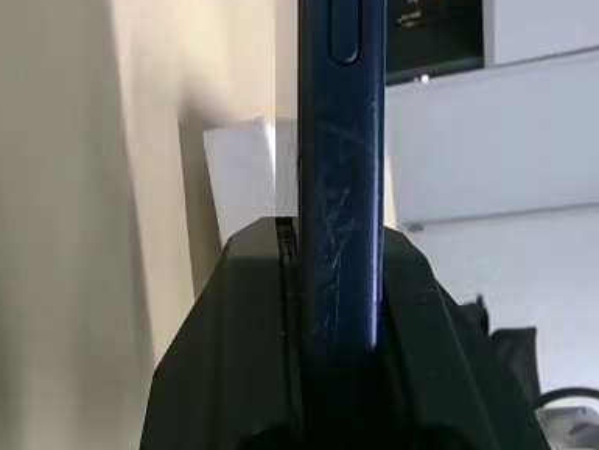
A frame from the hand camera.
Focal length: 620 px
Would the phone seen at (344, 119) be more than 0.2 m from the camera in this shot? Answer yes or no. no
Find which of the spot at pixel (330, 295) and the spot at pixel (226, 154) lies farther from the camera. the spot at pixel (226, 154)
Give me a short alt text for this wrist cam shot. Gripper holding a dark blue device edge-on
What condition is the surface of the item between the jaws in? It's scratched and scuffed.
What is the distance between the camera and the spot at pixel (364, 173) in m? 0.065 m
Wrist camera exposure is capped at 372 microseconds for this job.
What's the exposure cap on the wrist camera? The exposure cap is 372 microseconds.
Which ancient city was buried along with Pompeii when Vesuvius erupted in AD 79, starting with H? Herculaneum
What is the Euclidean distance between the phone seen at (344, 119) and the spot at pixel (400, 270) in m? 0.021 m
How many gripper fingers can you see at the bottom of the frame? Two
